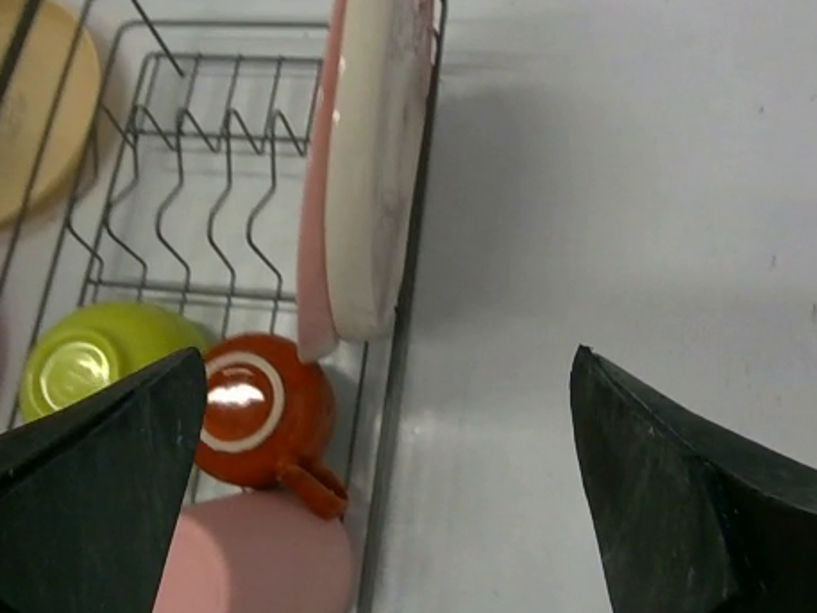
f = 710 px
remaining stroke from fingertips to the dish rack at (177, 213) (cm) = 26
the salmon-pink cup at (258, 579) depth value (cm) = 28
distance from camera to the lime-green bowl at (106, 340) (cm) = 37
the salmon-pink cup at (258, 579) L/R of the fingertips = left
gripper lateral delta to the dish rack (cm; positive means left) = +16
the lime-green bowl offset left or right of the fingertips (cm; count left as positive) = +16
